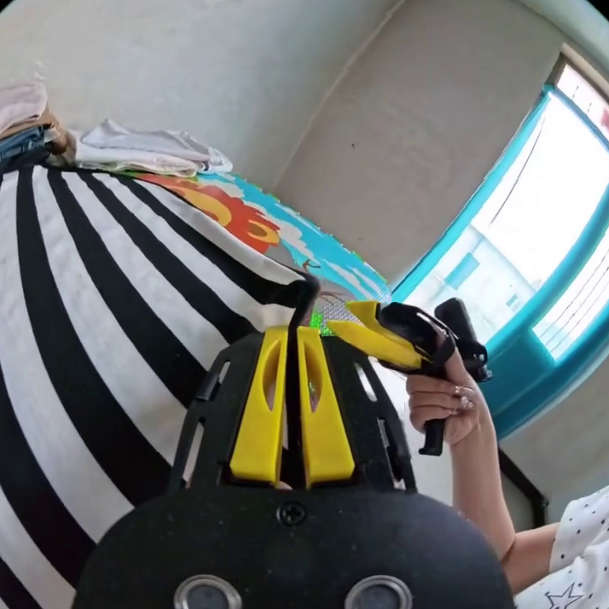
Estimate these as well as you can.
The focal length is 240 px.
Input: Depth of the spot at pixel (x=213, y=415) minus depth of the spot at pixel (x=333, y=525)? Don't use digits.
Output: three centimetres
Input: How much farther than the spot at pixel (x=281, y=507) is the spot at pixel (x=460, y=367) from the camera? Don't use digits.
Output: seventeen centimetres
Input: At what distance from the camera does the spot at pixel (x=223, y=451) appear? Don't use digits.
Output: six centimetres
Input: From where the camera sits, does the spot at pixel (x=350, y=494) lie nearer than the spot at pixel (x=211, y=200)? (yes/no)
Output: yes
Input: how far is it the spot at pixel (x=333, y=525) to the spot at pixel (x=213, y=415)
Don't use digits.
Output: five centimetres
Input: Say how far the spot at pixel (x=350, y=494) is from the spot at pixel (x=211, y=200). Don't use digits.
Output: sixty centimetres
